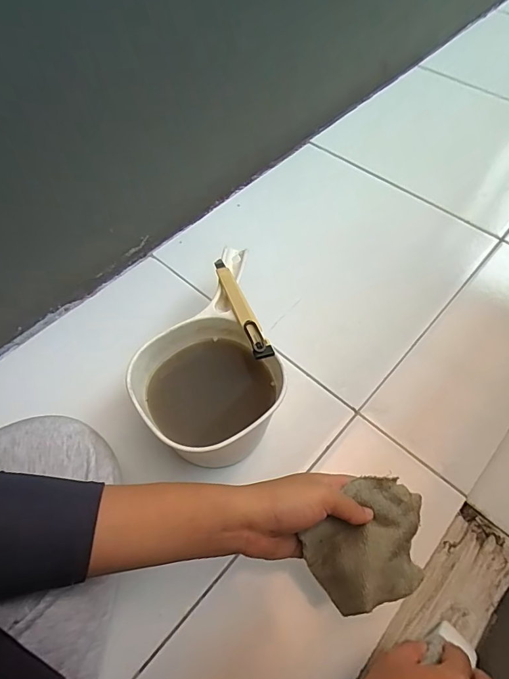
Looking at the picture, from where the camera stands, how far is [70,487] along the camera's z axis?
311 mm

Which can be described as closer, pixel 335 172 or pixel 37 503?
pixel 37 503

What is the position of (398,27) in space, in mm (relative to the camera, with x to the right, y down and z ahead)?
(360, -774, 1023)

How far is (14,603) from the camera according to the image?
29.6 centimetres

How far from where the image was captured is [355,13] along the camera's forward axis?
870mm

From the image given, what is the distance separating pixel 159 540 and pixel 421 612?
294mm

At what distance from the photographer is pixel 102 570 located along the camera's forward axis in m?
0.29

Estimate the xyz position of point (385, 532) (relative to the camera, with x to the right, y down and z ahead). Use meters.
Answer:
(0.104, 0.153, 0.316)

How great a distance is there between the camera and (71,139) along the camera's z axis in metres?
0.40

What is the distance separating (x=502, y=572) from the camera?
0.42m

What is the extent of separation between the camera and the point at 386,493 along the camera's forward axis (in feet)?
1.11

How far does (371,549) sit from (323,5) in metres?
0.89

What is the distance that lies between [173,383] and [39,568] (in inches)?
9.73

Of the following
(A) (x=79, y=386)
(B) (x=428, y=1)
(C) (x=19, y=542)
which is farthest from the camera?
(B) (x=428, y=1)

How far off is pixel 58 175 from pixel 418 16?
1.06m

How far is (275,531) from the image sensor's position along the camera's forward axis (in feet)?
0.94

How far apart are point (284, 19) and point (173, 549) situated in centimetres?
74.1

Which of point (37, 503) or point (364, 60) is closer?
point (37, 503)

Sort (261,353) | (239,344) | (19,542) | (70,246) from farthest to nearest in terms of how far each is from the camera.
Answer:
(70,246) → (239,344) → (261,353) → (19,542)

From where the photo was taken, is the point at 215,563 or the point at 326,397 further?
the point at 326,397

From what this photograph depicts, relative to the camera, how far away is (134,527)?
0.28 metres

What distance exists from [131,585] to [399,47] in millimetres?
1339

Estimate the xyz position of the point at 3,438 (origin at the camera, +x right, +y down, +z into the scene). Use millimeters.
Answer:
(-225, 89, 365)
